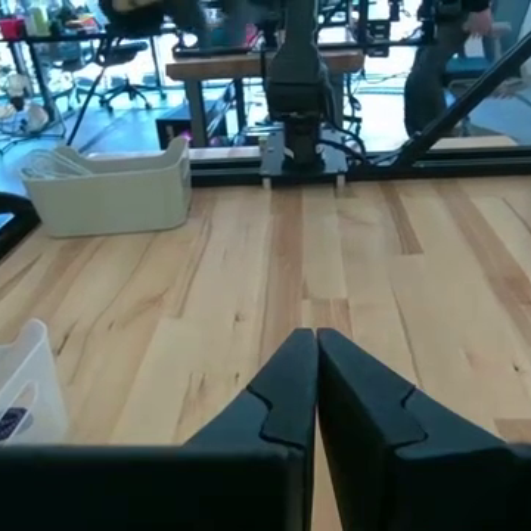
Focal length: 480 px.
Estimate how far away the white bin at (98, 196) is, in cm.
57.9
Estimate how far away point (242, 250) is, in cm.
55.8
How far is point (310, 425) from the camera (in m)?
0.065
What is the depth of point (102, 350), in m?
0.420
